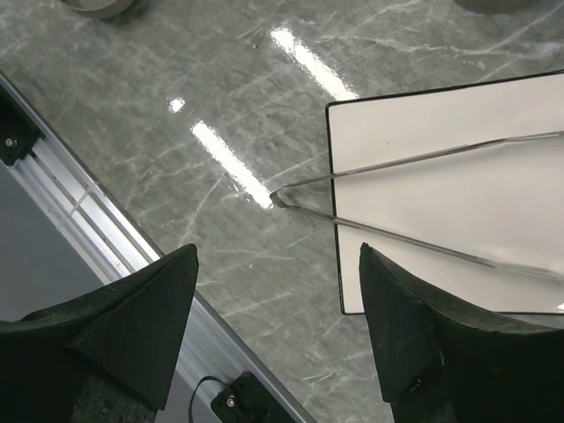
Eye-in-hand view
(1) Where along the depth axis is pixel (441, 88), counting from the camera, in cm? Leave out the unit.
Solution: 32
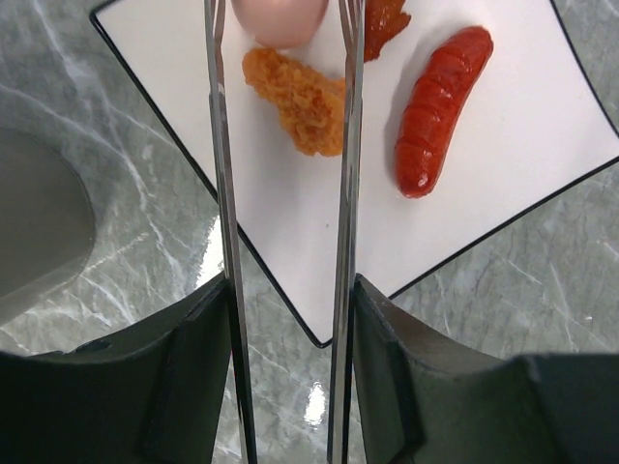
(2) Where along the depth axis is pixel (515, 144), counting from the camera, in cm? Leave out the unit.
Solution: 22
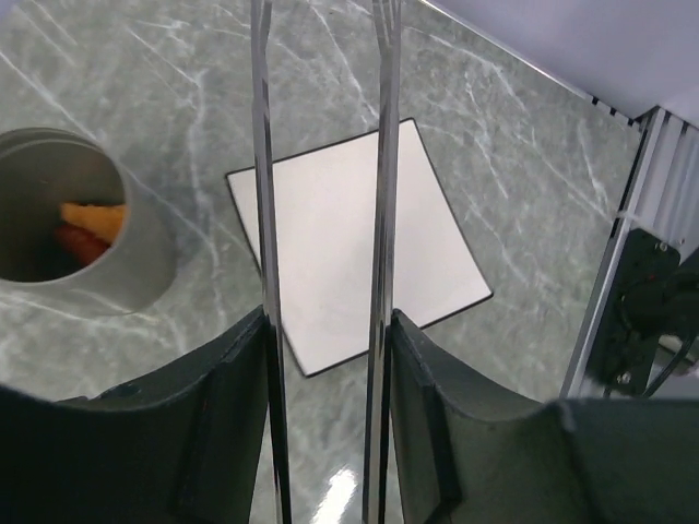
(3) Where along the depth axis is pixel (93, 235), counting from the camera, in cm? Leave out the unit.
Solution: 37
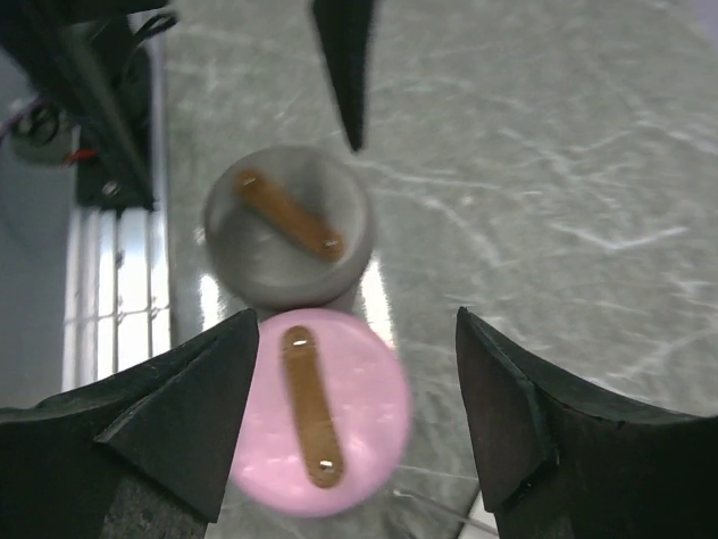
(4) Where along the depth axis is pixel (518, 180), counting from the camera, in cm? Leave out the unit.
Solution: 48
